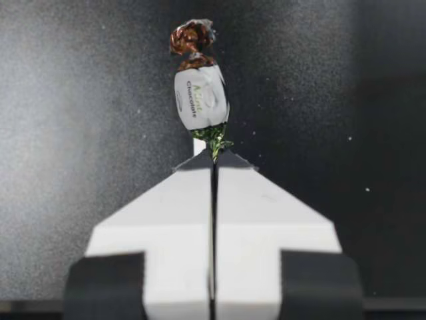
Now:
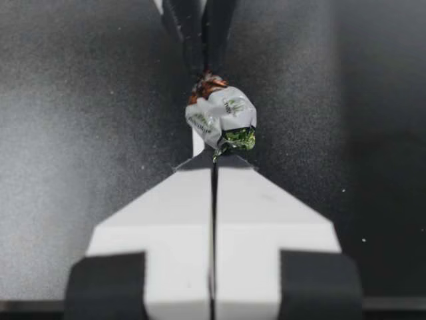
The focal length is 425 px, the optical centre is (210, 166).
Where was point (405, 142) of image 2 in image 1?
[418, 87]
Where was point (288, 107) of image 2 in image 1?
[296, 46]
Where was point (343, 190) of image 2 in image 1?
[349, 138]
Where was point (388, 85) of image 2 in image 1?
[406, 22]
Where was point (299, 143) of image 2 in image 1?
[305, 87]
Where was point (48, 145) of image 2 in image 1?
[37, 86]
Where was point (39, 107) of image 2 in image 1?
[25, 43]
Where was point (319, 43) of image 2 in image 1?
out of view
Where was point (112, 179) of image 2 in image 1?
[106, 123]
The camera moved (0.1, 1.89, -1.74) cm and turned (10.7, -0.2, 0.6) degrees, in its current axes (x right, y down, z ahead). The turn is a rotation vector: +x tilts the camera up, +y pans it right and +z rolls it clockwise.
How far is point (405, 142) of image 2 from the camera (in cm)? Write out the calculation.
Same point in image 1: (418, 87)
Lens distortion: small
Corrected for the turn = (418, 87) rotated by (-10.7, 0.2, -0.6) degrees = (416, 165)
Parallax in y = 165 - 142 = 23 px
Pixels from centre = 165 - 166 = -1 px
Depth = (focal length · move down - pixels from centre · move ahead) / parallax = (425 · 1.89 - (-1) · (-1.74)) / 23 = (803.25 - 1.74) / 23 = 801.51 / 23 = 34.8 cm
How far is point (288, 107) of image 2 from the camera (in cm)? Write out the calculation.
Same point in image 1: (296, 46)
Lens distortion: small
Corrected for the turn = (296, 46) rotated by (-10.7, 0.2, -0.6) degrees = (294, 127)
Parallax in y = 127 - 107 = 20 px
Pixels from centre = 127 - 166 = -39 px
Depth = (focal length · move down - pixels from centre · move ahead) / parallax = (425 · 1.89 - (-39) · (-1.74)) / 20 = (803.25 - 67.86) / 20 = 735.39 / 20 = 36.8 cm
